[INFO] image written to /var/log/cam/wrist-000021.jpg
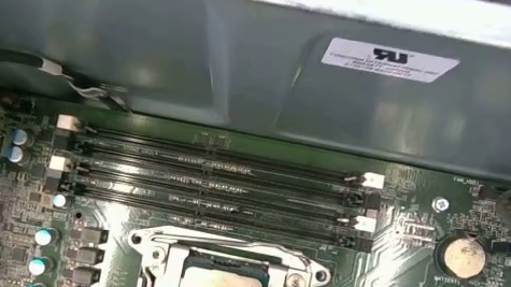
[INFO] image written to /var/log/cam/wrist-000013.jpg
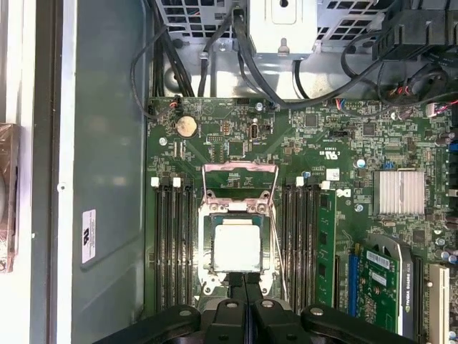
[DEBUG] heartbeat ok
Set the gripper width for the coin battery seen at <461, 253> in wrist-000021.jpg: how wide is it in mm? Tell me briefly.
I'd say 23 mm.
